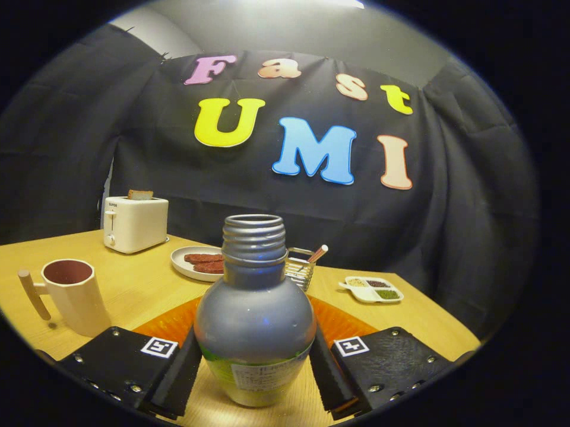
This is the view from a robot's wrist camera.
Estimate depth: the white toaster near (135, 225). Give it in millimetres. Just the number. 401
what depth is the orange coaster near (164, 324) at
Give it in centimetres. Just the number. 7.7
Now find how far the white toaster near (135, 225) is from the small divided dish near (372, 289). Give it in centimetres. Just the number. 66.4
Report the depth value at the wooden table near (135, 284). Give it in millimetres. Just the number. 263
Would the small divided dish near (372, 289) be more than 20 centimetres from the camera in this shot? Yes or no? Yes
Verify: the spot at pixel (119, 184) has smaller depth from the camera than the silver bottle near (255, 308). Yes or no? No
